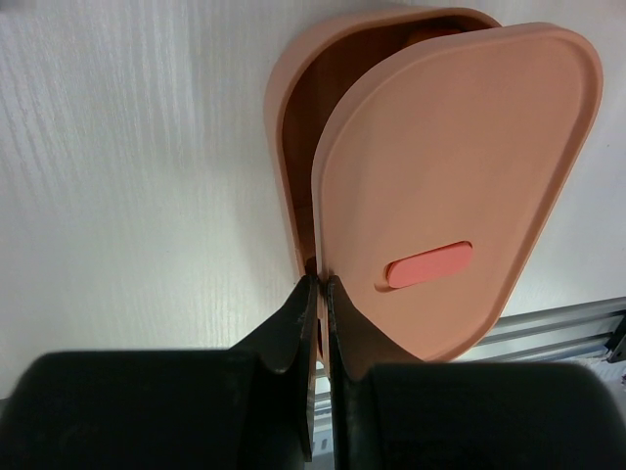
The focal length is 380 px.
Pixel (595, 362) sits 15.5 inches from the camera.
distance from pixel (595, 362) to pixel (411, 139) is roughly 16.2 inches
From the lens, pixel (564, 305) is about 13.0 inches away.
Along the camera's viewing axis, pixel (411, 139) is 4.6 inches out.
From the viewpoint of this photo, pixel (156, 203) is 7.1 inches away.
Of pixel (288, 334) and pixel (307, 96), the more distant from the viewpoint is pixel (307, 96).
